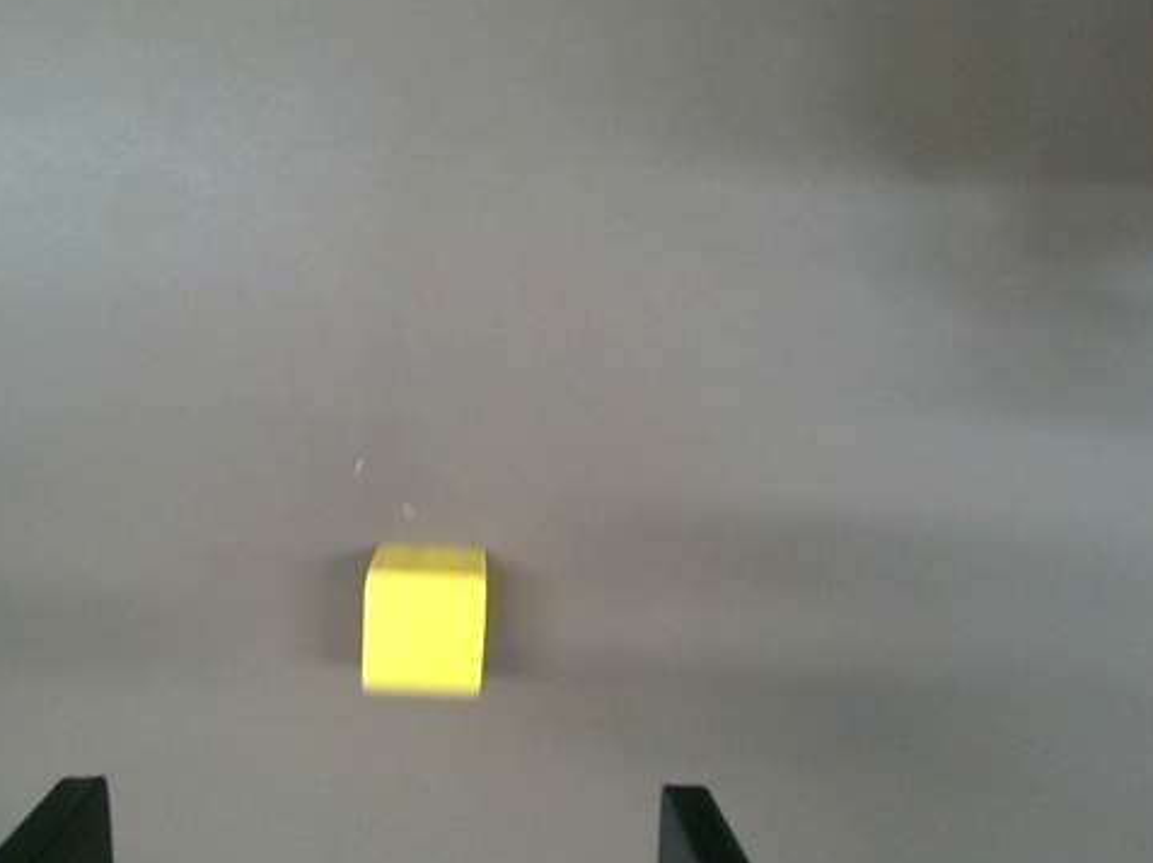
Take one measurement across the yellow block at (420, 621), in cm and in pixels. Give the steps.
Physical size: about 4.9 cm
Edge pixels: (363, 621), (484, 621)
Size in the image = 484 - 363 = 121 px
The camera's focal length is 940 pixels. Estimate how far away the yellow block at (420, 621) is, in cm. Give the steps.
Depth = focal length * physical size / size in the image = 940 * 4.9 / 121 = 38.1 cm
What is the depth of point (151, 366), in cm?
42.0
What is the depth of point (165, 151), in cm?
40.5
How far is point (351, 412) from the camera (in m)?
0.421
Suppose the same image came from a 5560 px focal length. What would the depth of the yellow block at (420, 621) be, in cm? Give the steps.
Depth = focal length * physical size / size in the image = 5560 * 4.9 / 121 = 225.2 cm
